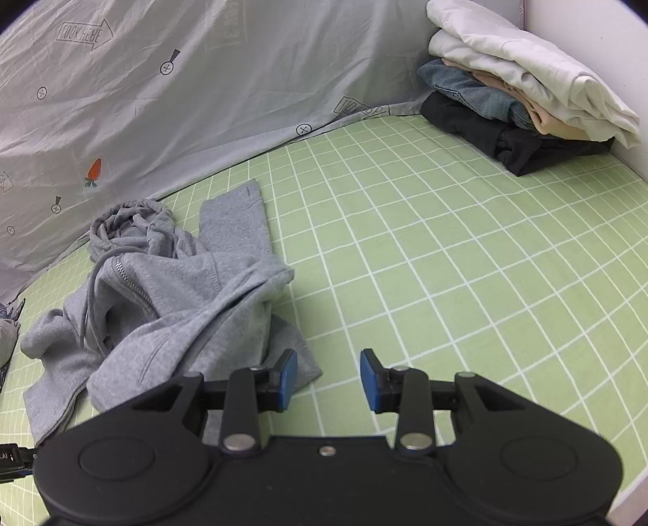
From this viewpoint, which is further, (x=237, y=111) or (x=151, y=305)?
(x=237, y=111)

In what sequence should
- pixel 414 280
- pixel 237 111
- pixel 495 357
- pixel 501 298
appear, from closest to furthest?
1. pixel 495 357
2. pixel 501 298
3. pixel 414 280
4. pixel 237 111

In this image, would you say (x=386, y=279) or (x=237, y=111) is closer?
(x=386, y=279)

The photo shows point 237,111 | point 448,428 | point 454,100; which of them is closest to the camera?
point 448,428

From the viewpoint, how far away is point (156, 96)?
1.320 ft

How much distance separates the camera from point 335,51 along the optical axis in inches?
16.10

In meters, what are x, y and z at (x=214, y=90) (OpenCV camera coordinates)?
(-0.211, -0.343, 0.436)

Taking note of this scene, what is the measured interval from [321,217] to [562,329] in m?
0.278

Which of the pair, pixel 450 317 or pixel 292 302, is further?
pixel 292 302

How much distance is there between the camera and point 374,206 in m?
0.340

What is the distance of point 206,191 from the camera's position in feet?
1.566

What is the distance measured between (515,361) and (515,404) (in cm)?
15.2

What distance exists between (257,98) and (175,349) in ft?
1.611

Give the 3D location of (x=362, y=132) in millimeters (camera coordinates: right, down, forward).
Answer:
(55, -259, 486)

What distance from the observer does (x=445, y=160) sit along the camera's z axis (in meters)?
0.373

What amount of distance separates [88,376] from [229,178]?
0.386 metres

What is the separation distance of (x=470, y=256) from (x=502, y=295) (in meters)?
0.052

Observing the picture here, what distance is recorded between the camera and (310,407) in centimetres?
20.6

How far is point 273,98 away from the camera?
472 millimetres

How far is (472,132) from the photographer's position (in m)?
0.365

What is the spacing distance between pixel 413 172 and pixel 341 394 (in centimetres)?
29.3

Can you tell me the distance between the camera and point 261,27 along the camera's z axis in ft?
1.211

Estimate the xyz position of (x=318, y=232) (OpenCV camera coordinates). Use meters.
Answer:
(-0.013, -0.052, 0.330)
